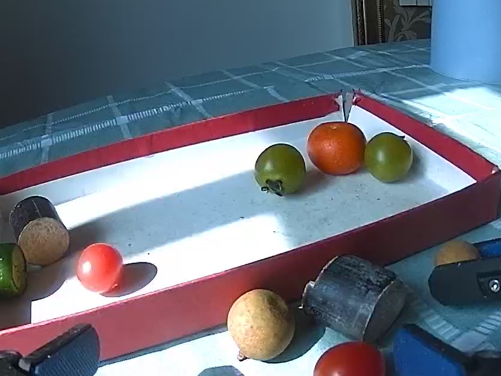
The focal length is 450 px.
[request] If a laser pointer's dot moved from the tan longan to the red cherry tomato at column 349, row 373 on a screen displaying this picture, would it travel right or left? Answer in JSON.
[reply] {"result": "right"}
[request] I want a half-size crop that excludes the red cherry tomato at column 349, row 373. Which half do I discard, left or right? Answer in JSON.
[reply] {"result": "right"}
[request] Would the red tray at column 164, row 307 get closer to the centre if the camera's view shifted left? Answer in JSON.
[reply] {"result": "yes"}
